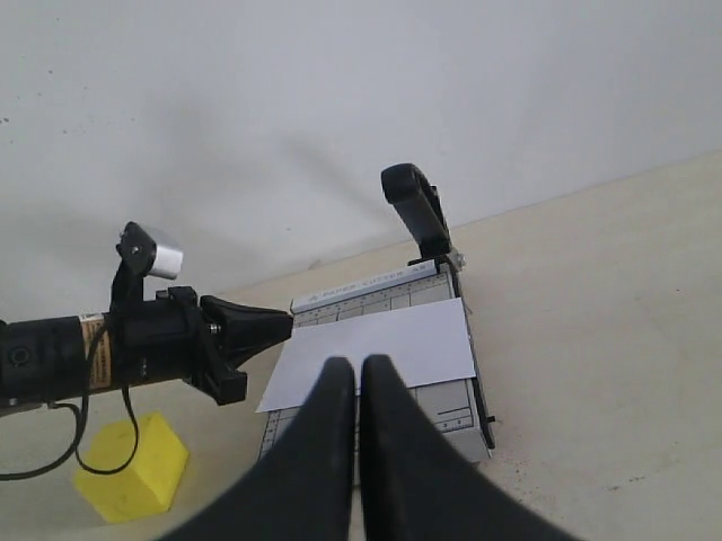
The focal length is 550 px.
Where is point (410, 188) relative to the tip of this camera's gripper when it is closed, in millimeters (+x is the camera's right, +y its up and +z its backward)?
(27, 62, -163)

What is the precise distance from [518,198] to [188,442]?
1.522ft

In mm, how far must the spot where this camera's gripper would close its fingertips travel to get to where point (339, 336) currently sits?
420

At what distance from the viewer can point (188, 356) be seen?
1.335ft

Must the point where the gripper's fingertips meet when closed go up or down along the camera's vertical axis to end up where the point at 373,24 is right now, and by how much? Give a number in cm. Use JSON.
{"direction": "up", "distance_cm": 27.0}

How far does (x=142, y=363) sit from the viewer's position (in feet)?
1.294

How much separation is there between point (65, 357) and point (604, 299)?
43.7cm

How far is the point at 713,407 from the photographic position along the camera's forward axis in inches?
14.93

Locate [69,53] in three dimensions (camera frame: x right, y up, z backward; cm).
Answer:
(-32.5, 21.8, -63.0)

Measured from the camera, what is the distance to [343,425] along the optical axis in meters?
0.088

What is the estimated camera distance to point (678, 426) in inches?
14.83

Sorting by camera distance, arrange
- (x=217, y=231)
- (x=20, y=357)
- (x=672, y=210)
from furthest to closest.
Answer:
(x=217, y=231), (x=672, y=210), (x=20, y=357)

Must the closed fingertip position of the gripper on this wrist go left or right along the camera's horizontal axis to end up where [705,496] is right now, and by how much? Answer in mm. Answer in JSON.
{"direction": "right", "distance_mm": 207}

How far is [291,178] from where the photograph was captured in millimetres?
692

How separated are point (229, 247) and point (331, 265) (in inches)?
5.49

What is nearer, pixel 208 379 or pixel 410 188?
pixel 410 188

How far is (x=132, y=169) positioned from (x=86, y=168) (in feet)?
0.192

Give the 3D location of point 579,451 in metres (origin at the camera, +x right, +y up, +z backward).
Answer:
(0.153, -0.142, -0.389)

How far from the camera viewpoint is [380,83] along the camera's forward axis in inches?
24.66

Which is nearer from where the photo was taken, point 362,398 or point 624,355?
point 362,398

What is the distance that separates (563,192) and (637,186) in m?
0.080

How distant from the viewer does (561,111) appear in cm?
63.1

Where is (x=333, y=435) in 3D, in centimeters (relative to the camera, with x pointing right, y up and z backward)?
(-0.4, -2.9, -8.5)

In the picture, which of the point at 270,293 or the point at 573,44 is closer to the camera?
the point at 573,44

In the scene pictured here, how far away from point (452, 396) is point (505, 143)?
0.346 meters

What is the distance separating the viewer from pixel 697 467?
1.148 ft

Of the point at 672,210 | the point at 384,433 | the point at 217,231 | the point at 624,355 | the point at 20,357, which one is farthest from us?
the point at 217,231
